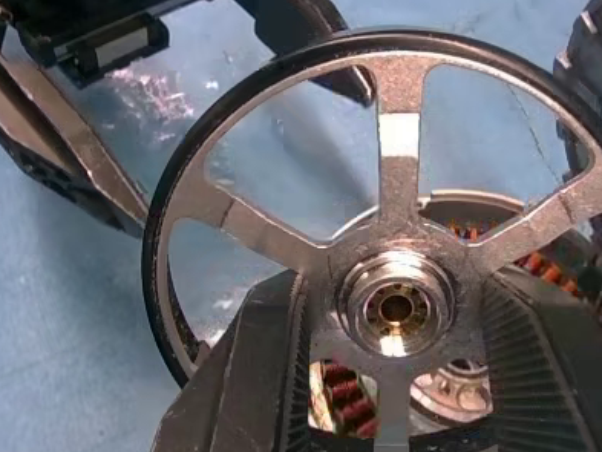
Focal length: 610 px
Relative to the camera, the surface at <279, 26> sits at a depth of 187 mm.
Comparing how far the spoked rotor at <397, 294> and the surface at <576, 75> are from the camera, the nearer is the spoked rotor at <397, 294>.
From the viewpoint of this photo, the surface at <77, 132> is 137 mm away.
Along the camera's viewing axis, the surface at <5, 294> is 204 mm out.
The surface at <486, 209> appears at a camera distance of 140 mm.
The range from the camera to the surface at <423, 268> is 94 mm.
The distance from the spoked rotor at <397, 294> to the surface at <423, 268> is 7 mm.
